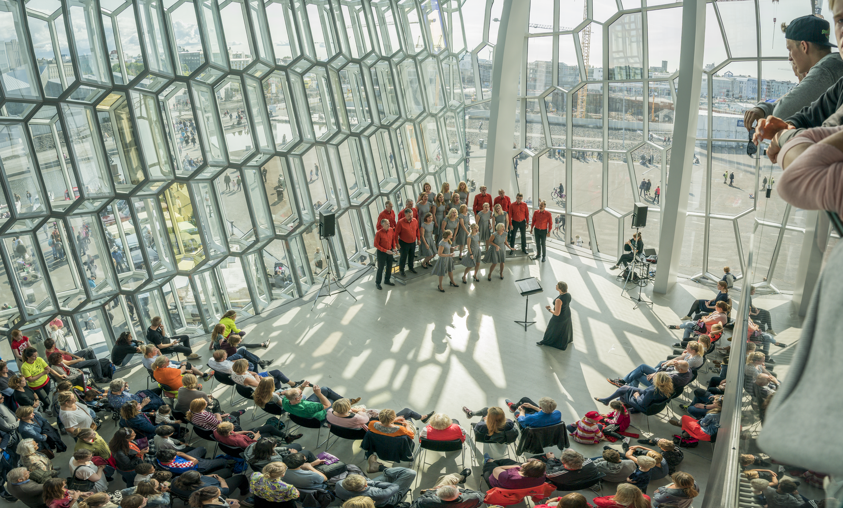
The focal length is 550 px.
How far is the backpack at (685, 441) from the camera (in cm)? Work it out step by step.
Edges: (672, 440), (698, 440)
Real span ~ 29.4 cm
Span in the image = 698 - 672 = 26 px
Distance from the camera = focal length * real span / span in the image = 550 * 29.4 / 26 = 621.9 cm
